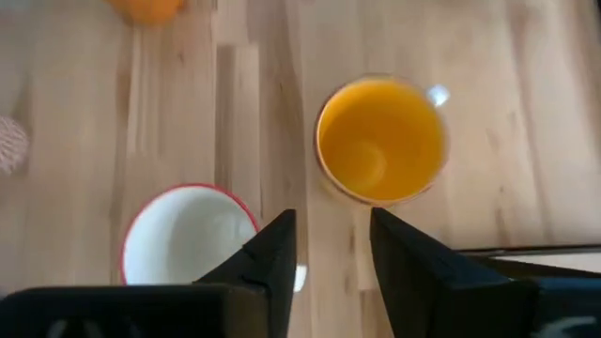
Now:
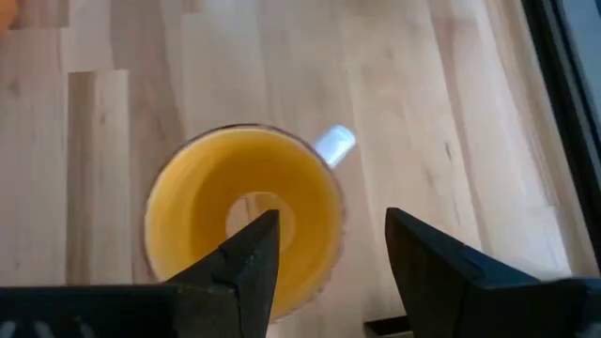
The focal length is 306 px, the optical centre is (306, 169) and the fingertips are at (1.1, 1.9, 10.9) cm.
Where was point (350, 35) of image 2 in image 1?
[434, 23]
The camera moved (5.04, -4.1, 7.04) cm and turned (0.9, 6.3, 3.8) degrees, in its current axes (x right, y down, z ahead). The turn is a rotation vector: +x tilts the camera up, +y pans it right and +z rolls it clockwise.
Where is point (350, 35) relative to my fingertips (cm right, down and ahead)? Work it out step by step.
Same point in image 1: (434, 23)
Lens distortion: small
With the camera's turn undone = (434, 23) rotated by (-0.9, -6.3, -3.8) degrees = (386, 27)
Disparity in x = 386 - 350 = 36 px
Pixels from centre = 386 - 306 = 80 px
Depth = (focal length * move right - pixels from centre * move ahead) / disparity = (306 * 5.04 - 80 * 7.04) / 36 = (1542.24 - 563.2) / 36 = 979.04 / 36 = 27.2 cm
Right of the camera ~ 4.0 cm
Down from the camera ~ -12.0 cm
Offset = (right, down, depth) - fingertips = (4.0, -12.0, 27.2) - (1.1, 1.9, 10.9) = (2.9, -13.9, 16.3) cm
Would the fingertips close on that exact spot? no
